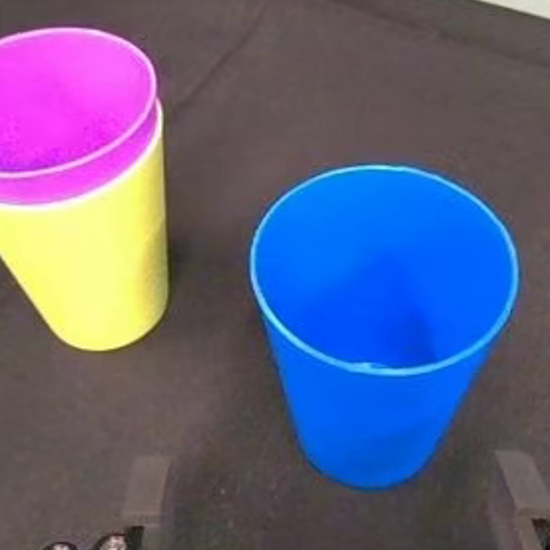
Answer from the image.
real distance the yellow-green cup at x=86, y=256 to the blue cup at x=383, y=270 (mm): 85
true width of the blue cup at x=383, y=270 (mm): 58
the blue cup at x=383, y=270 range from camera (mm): 231
